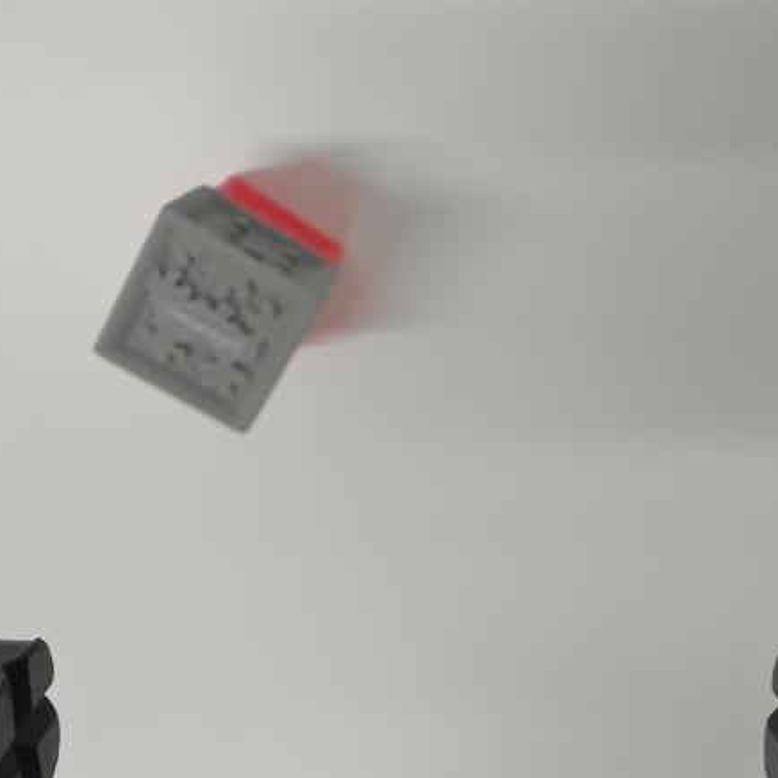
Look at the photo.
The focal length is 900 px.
Input: Is the grey cube at x=216, y=307 too wide for the fingers, given they open to 0.07m?
Output: no
Input: Which side of the image should the grey cube at x=216, y=307 move toward to become horizontally centred?
Output: right
